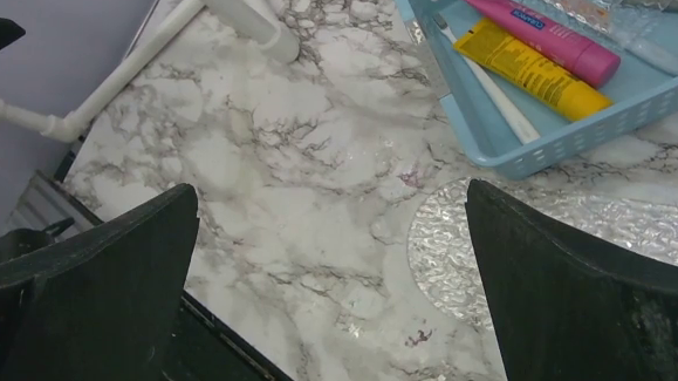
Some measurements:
After rotating the picture half a turn, is the pale stick-like brush @ (486, 83) on the right or left of the grey brush @ (673, 2)?
=> right
Which way does the grey brush @ (673, 2) slide in the picture if it's pulled toward the pale stick-like brush @ (486, 83), left or right?
=> left
If a printer prints this photo starting from its bottom edge, which of the pale stick-like brush @ (486, 83) or the grey brush @ (673, 2) gets printed first?
=> the pale stick-like brush
